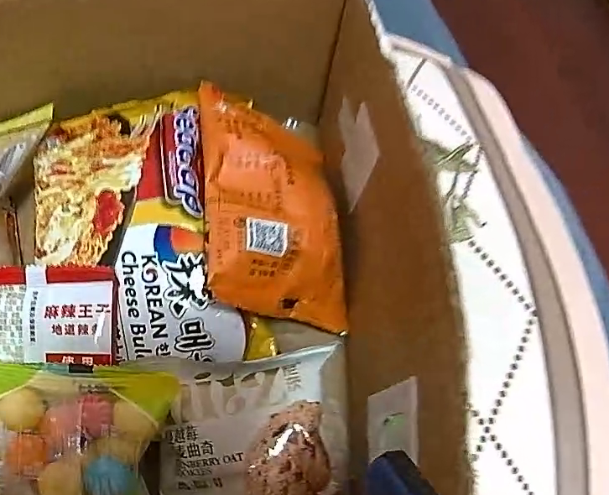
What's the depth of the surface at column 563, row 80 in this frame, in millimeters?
~1311 mm

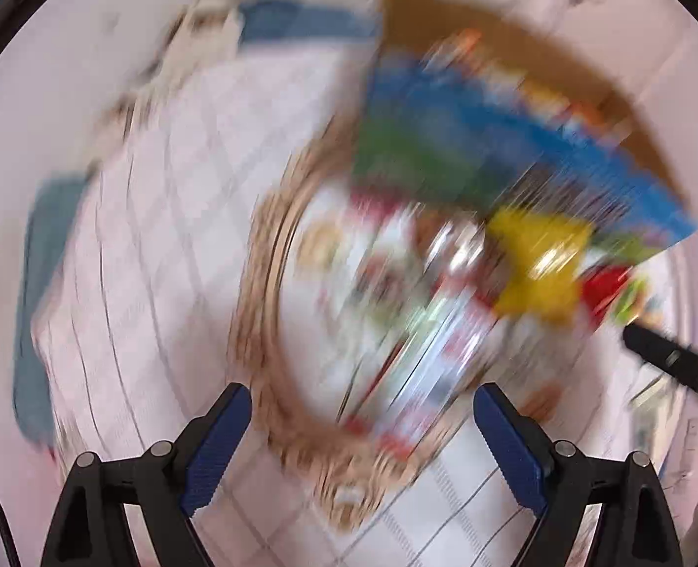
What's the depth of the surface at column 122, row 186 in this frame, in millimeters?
~258 mm

